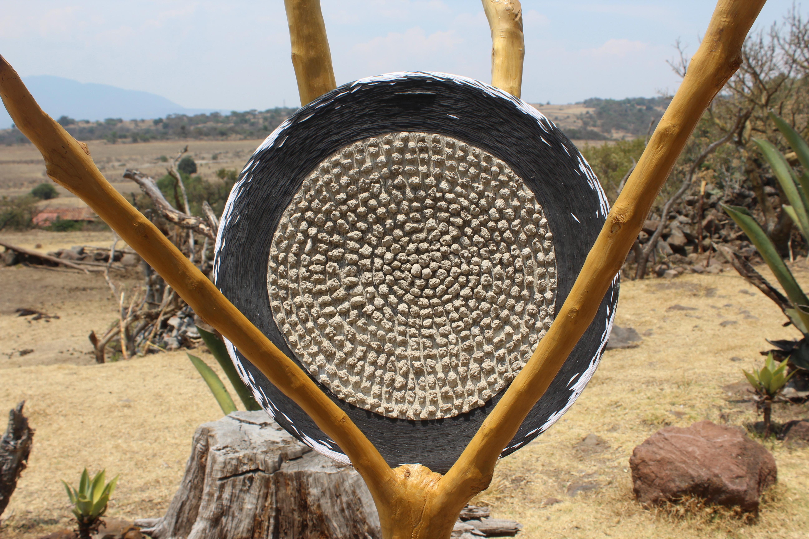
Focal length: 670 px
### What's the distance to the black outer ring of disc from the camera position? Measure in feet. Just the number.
4.7

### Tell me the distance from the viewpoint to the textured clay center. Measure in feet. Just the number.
4.8

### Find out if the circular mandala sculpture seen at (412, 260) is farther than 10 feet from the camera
nope

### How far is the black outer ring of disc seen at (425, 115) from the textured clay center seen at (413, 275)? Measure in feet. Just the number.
1.1

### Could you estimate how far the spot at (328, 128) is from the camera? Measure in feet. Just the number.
4.7

